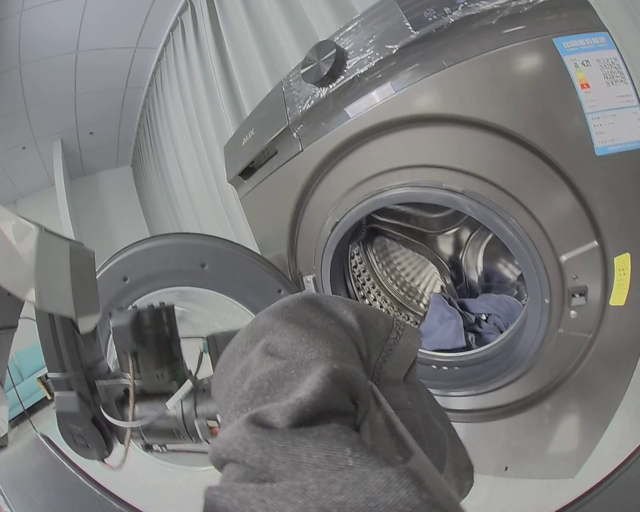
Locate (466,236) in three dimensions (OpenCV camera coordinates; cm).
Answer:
(32.2, -4.5, 43.3)

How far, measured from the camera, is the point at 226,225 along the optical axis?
1455 mm

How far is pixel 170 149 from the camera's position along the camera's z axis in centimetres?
186.7

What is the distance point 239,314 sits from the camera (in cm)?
34.3

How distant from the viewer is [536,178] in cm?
14.0

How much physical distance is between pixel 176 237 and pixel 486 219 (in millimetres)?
404

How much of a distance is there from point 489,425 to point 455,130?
1.347 feet

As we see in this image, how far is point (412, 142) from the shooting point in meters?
0.208

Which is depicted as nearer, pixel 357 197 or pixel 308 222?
pixel 357 197

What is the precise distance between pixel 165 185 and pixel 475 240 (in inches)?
111.87

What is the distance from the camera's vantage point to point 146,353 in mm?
136

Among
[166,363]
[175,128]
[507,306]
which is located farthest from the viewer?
[175,128]

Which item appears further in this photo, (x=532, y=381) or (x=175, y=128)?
(x=175, y=128)

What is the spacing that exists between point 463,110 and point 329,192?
19.2 centimetres

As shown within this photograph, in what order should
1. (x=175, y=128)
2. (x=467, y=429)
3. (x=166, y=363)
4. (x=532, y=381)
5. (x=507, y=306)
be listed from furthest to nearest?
(x=175, y=128) > (x=507, y=306) > (x=467, y=429) > (x=532, y=381) > (x=166, y=363)

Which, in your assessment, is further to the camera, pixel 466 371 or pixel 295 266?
pixel 295 266

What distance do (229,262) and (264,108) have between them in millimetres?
248

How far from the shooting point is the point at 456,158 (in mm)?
186

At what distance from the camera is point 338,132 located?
24.7 cm

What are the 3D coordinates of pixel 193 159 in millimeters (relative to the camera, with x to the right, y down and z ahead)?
(-996, -748, 1555)

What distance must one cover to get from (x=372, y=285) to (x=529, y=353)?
1.441ft

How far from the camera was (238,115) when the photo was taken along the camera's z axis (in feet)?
3.538

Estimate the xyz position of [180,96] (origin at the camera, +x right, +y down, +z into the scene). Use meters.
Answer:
(-1.207, -1.344, 1.498)
